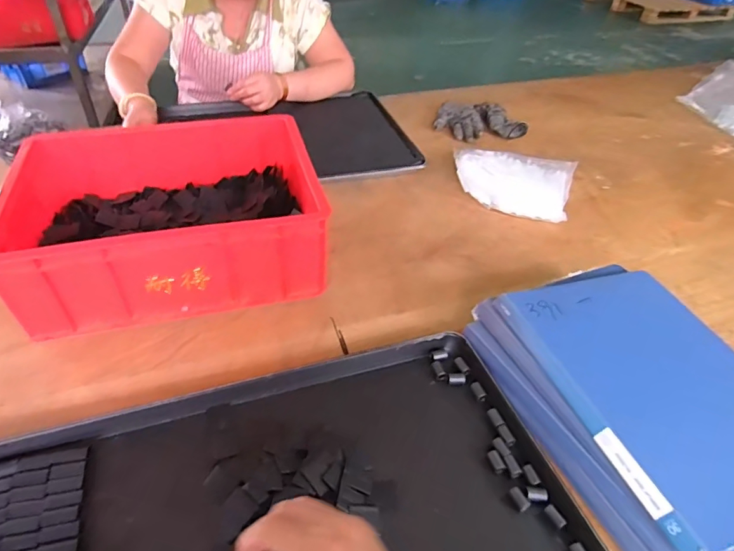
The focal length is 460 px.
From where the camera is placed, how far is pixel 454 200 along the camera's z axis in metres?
0.871

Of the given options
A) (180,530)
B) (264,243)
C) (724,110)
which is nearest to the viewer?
(180,530)

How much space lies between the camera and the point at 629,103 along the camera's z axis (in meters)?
1.225

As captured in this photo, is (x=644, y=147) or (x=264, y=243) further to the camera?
(x=644, y=147)

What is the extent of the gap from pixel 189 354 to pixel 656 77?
1.544 meters

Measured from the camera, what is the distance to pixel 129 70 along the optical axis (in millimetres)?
998

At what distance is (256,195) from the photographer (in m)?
0.742

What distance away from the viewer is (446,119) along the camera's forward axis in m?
1.101

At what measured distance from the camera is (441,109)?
3.735 ft

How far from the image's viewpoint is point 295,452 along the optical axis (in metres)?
0.476

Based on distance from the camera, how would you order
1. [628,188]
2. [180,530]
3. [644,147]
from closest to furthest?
[180,530], [628,188], [644,147]

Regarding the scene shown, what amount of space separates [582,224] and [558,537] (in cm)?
54.3

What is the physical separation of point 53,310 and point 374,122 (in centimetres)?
74.8

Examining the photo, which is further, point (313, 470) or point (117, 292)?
point (117, 292)

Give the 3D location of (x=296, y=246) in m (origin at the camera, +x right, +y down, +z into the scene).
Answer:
(-0.092, -0.037, 0.593)

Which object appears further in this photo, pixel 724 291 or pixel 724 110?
pixel 724 110

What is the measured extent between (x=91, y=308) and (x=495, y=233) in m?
0.629

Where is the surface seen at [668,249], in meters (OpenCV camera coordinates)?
(0.507, -0.044, 0.816)

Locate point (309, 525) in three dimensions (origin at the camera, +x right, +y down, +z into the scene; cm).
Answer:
(-3.9, 16.6, 30.7)

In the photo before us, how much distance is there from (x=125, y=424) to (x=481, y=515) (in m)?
0.382

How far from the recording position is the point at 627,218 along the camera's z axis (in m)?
0.869

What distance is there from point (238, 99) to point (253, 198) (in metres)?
0.366

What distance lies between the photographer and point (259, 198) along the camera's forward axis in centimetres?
73.6
